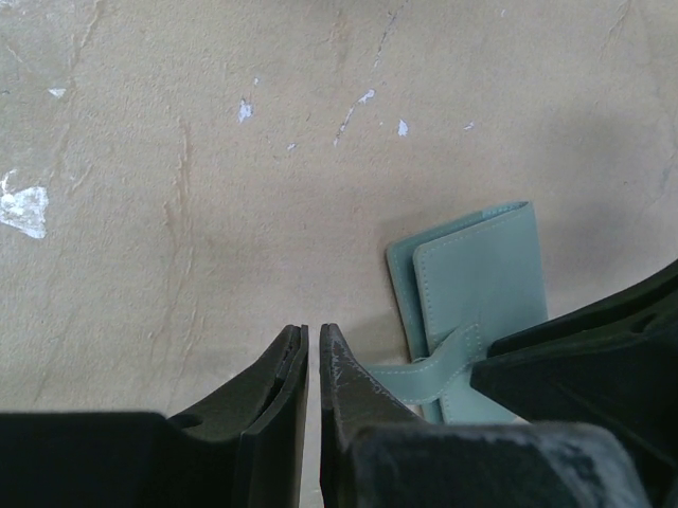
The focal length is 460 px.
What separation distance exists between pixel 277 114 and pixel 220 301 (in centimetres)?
7.8

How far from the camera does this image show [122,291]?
0.547ft

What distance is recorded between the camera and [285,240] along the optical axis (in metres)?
0.19

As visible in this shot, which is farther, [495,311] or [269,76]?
[495,311]

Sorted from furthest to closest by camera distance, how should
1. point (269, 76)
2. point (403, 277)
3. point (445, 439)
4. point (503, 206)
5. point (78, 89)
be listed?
point (503, 206) → point (403, 277) → point (269, 76) → point (78, 89) → point (445, 439)

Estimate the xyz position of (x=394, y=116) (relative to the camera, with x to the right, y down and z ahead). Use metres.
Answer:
(0.025, -0.061, 0.203)

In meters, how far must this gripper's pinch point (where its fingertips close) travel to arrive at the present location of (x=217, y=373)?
0.06

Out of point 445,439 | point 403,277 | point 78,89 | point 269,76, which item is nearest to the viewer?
point 445,439

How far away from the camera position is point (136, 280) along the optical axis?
0.552 feet

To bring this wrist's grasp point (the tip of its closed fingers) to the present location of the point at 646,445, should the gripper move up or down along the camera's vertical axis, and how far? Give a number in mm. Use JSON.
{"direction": "down", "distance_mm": 36}

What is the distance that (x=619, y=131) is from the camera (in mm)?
260

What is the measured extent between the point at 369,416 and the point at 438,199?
15.7cm

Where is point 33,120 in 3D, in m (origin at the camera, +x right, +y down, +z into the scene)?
(-0.103, -0.045, 0.151)

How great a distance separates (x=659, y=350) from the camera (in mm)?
138

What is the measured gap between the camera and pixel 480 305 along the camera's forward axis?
207 mm

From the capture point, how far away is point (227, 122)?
0.18 metres

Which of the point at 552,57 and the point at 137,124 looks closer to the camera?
the point at 137,124

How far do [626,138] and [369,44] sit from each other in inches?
6.66

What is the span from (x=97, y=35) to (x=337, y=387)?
0.485ft

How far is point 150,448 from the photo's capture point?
0.105 feet

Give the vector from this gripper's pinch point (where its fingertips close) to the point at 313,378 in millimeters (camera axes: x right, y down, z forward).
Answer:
(-3, 28, 51)

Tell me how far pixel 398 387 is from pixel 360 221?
0.239 ft

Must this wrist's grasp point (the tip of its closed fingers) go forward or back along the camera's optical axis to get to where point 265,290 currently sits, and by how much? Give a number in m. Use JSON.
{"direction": "forward", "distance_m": 0.040}

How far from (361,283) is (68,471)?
0.581 feet

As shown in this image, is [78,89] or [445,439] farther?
[78,89]

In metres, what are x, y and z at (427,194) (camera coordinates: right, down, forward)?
(0.041, -0.028, 0.213)

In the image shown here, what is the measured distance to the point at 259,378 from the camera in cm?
9.4
